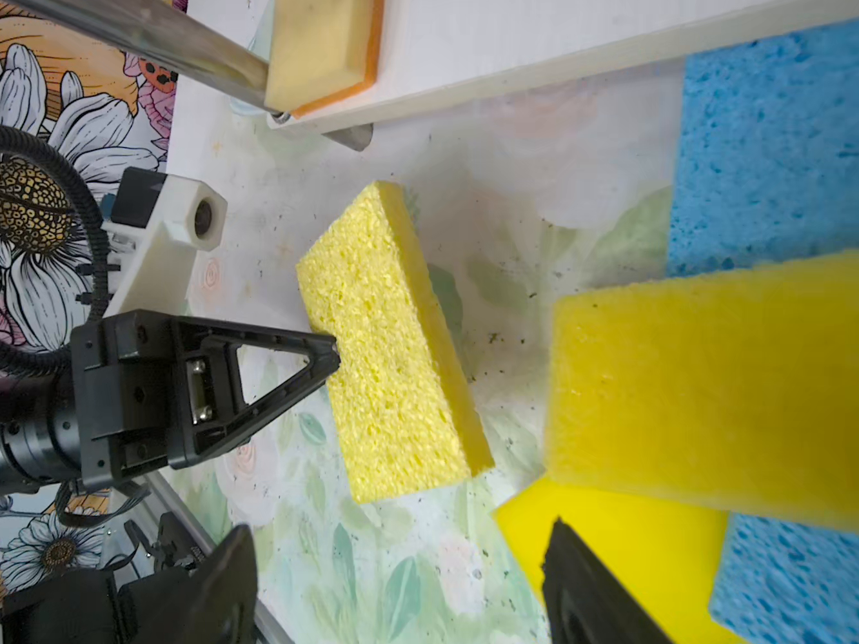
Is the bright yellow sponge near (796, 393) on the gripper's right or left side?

Right.

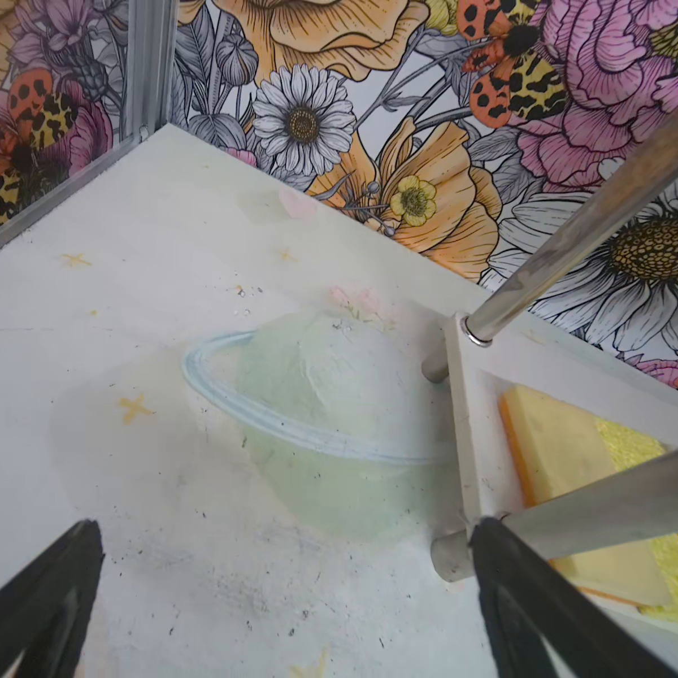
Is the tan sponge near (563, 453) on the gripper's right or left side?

Right.

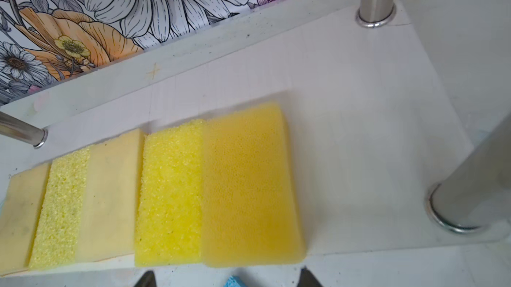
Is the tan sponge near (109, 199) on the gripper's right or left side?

Left.

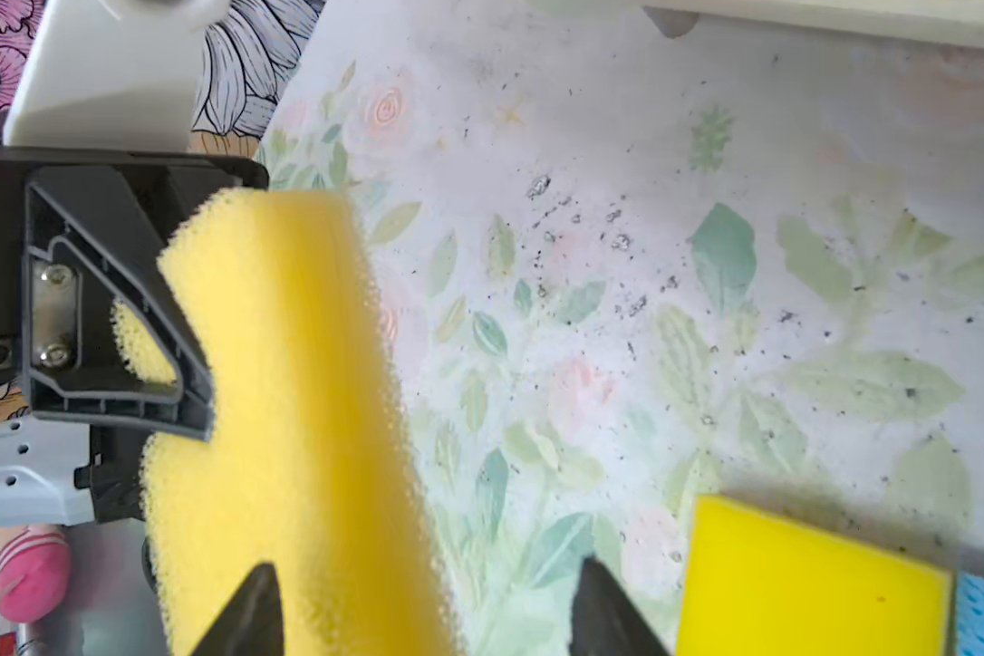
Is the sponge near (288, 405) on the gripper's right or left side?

Left.

